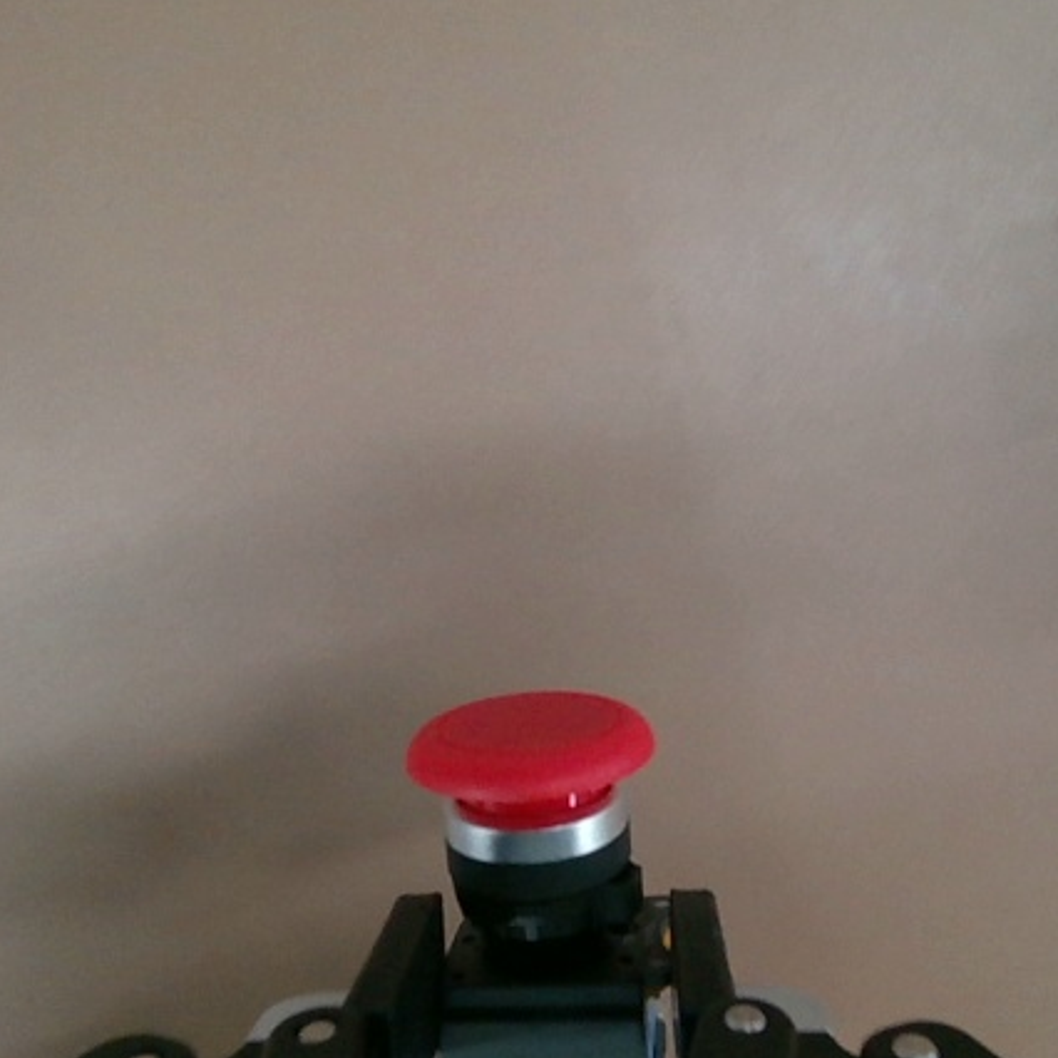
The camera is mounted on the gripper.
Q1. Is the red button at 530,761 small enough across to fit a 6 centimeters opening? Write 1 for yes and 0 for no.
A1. 1

